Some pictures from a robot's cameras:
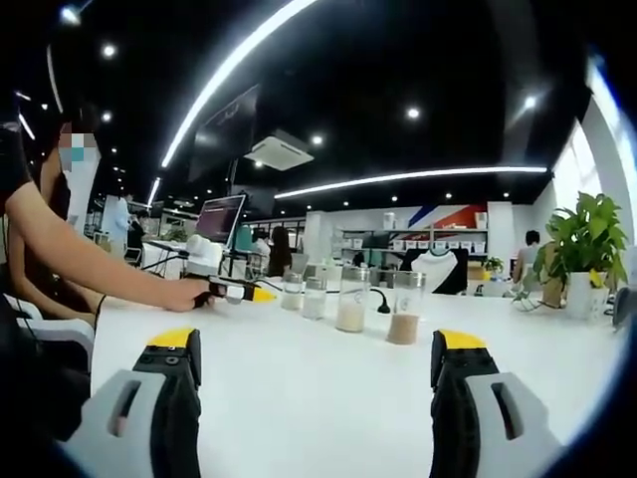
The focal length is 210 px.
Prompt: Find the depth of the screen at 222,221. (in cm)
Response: 85.4

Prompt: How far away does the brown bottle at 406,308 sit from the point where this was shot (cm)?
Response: 30.0

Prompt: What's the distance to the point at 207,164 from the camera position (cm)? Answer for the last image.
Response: 88.8

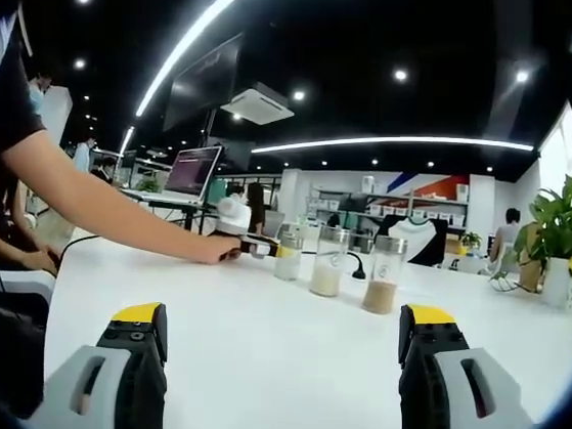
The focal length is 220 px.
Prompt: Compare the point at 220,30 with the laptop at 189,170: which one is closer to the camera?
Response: laptop at 189,170

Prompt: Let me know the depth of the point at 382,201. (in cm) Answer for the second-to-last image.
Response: 585.8

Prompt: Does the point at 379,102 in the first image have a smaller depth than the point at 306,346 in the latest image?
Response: no

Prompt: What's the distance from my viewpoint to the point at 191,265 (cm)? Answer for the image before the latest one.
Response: 34.1

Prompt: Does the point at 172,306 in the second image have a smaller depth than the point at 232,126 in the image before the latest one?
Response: yes

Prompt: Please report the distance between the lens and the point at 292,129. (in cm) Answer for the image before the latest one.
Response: 312.2

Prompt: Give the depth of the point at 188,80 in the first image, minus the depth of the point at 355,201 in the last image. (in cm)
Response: -206.6

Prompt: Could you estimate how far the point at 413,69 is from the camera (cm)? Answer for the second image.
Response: 195.1

